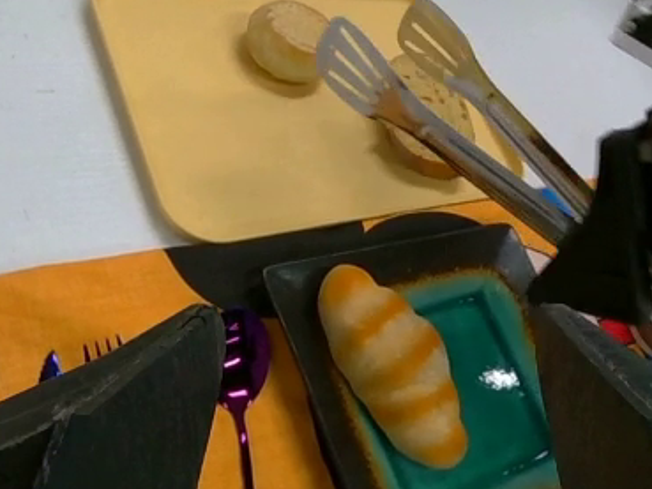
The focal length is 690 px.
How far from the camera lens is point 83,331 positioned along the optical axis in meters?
0.368

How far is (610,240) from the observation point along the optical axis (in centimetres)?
34.1

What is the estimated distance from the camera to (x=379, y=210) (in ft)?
1.604

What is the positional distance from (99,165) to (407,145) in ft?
0.690

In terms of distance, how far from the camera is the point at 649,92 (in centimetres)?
73.1

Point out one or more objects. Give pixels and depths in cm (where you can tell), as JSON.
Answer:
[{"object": "plate", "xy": [516, 426], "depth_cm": 43.9}, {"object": "yellow tray", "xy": [189, 126], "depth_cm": 46.2}, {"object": "brownish slice", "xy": [417, 150]}, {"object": "roll", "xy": [393, 359], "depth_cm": 38.5}, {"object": "round bun", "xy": [287, 39], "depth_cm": 48.5}]

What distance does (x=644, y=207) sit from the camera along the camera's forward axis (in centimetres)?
32.8

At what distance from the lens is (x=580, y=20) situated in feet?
2.435

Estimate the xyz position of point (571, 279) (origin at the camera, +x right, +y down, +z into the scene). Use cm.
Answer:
(13.6, 2.0, 36.9)

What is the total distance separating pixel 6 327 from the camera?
355 millimetres

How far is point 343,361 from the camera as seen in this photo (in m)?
0.395

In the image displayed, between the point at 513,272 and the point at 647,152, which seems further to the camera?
the point at 513,272

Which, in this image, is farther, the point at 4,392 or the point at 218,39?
the point at 218,39

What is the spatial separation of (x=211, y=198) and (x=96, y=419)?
0.357m

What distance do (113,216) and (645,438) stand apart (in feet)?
1.219

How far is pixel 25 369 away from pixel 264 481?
0.131m

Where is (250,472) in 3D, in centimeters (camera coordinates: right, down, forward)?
(-3.9, 11.9, 36.9)

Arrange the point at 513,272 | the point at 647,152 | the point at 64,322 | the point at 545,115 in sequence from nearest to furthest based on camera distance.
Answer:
1. the point at 647,152
2. the point at 64,322
3. the point at 513,272
4. the point at 545,115
